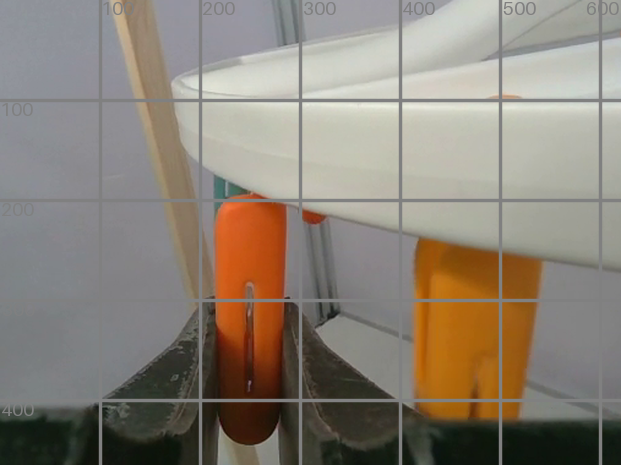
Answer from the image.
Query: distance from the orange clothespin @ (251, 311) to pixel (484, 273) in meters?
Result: about 0.049 meters
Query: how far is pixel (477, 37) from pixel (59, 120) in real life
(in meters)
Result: about 0.595 meters
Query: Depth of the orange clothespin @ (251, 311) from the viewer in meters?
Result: about 0.111 meters
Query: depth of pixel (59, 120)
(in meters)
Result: about 0.613 meters
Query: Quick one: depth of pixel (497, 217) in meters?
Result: about 0.070 meters
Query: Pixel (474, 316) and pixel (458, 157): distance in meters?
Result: about 0.030 meters
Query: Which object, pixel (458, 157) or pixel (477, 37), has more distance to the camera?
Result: pixel (477, 37)
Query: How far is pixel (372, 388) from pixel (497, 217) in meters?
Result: about 0.036 meters
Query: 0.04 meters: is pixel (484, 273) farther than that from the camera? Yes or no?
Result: yes
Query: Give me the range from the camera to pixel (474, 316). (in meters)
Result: about 0.088 meters
